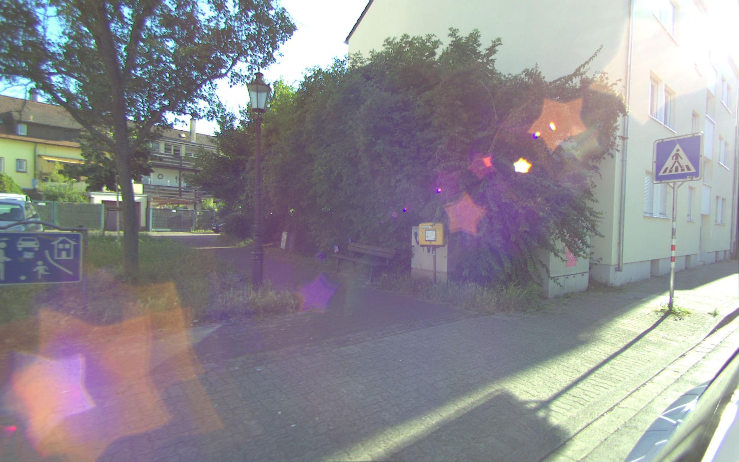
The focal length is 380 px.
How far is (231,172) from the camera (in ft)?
59.7

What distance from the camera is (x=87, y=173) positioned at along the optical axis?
12280 mm

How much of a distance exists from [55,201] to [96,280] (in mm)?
20486

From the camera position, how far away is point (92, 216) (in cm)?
2451

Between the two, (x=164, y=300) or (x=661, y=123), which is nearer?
(x=164, y=300)

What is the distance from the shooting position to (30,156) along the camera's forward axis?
29263mm

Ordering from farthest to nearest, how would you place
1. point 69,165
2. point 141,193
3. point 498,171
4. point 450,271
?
point 141,193
point 69,165
point 450,271
point 498,171

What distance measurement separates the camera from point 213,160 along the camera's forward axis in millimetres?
17760

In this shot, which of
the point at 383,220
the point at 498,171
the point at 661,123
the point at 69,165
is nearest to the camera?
the point at 498,171

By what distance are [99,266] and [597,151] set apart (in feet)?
38.8

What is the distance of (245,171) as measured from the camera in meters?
14.1

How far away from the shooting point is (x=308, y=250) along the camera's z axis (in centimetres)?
1506

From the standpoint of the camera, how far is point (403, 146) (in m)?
8.17

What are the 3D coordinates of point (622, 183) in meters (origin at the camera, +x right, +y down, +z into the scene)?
(6.48, -1.05, 9.59)

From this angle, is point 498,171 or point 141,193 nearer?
point 498,171

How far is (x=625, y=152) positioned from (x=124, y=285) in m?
11.6

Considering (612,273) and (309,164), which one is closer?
(612,273)

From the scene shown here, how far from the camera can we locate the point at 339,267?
37.0 feet

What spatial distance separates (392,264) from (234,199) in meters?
11.6

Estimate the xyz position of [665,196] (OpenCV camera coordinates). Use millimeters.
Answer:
(9691, -946, 12305)

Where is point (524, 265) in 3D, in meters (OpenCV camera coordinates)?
(3.17, 0.75, 7.57)

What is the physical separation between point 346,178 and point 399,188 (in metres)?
2.02

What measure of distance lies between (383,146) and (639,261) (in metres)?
8.04
